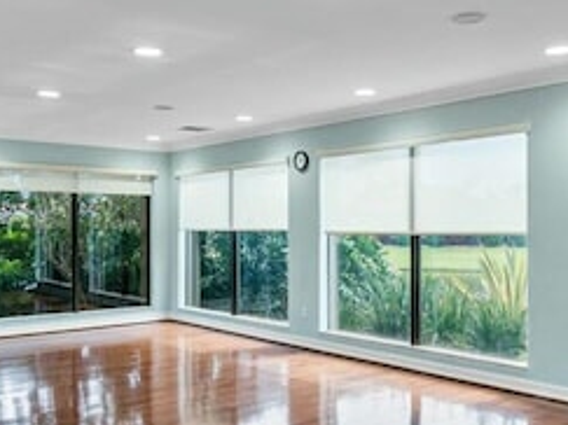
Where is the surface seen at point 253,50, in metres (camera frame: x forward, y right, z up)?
(4.77, -0.20, 1.11)

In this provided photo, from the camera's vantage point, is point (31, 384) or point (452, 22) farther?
point (31, 384)

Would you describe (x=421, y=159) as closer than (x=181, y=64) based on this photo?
No

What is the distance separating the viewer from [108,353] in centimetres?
757

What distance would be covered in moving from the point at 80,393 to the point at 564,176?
14.1ft

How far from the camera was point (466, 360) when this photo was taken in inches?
243

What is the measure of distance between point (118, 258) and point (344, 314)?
3.90 metres

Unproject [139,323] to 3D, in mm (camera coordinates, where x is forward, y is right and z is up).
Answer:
(9865, -2016, -1557)

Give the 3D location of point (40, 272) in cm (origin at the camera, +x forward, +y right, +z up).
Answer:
(939, -321, -79)

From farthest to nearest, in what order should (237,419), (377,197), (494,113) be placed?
(377,197) → (494,113) → (237,419)

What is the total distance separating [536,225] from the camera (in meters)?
5.60

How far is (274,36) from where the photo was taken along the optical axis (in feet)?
14.5

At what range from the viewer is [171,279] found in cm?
1028

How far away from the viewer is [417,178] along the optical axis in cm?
663

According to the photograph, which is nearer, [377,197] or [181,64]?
[181,64]

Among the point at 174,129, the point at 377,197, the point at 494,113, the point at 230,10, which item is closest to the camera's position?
the point at 230,10

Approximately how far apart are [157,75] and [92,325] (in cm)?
504

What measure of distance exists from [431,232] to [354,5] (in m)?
3.15

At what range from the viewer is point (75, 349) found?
7.87 m

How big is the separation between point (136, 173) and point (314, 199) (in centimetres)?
335

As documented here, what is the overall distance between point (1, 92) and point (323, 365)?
395 centimetres

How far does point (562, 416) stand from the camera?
4.97m

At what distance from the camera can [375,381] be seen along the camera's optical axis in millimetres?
6168
